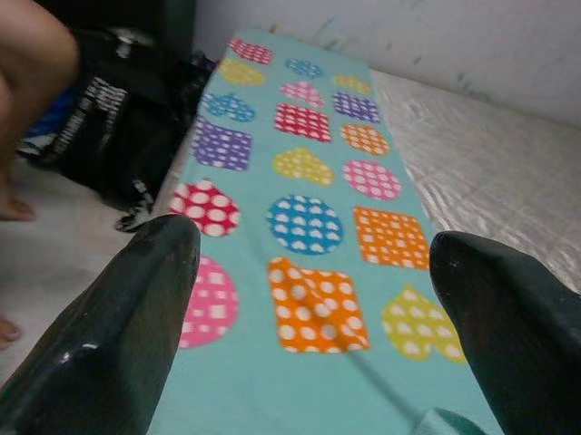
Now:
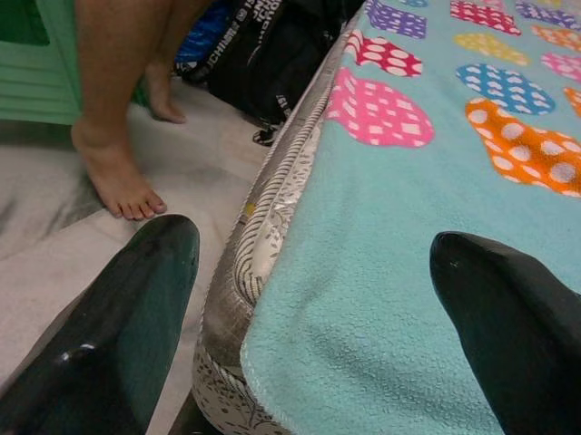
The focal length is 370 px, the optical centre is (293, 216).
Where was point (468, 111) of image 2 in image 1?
[270, 270]
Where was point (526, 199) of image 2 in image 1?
[298, 372]
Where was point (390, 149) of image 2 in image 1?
[196, 351]
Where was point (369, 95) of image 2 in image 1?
hidden
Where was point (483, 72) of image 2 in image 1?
[291, 206]
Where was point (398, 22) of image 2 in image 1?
[225, 147]
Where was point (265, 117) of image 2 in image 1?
[125, 199]
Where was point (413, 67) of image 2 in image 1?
[231, 218]
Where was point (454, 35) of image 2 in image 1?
[274, 157]
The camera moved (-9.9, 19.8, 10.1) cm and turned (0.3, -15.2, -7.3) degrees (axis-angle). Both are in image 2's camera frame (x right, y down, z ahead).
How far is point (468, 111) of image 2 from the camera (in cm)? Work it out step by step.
In image 1: (270, 270)
Lens distortion: small
Without the rotation = (270, 270) rotated by (-0.3, 15.2, 7.3) degrees = (362, 276)
Disparity in y = 276 − 111 = 165 px
Pixels from centre = 276 − 216 = 60 px
Depth = (focal length × move down − pixels from centre × move ahead) ÷ disparity = (370 × 19.8 − 60 × 10.1) ÷ 165 = (7326 − 606) ÷ 165 = 6720 ÷ 165 = 40.7 cm
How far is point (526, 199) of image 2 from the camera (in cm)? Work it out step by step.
In image 1: (298, 372)
Lens distortion: small
Without the rotation = (298, 372) rotated by (-0.3, 15.2, 7.3) degrees = (378, 385)
Disparity in y = 385 − 199 = 186 px
Pixels from centre = 385 − 216 = 169 px
Depth = (focal length × move down − pixels from centre × move ahead) ÷ disparity = (370 × 19.8 − 169 × 10.1) ÷ 186 = (7326 − 1706.9) ÷ 186 = 5619.1 ÷ 186 = 30.2 cm
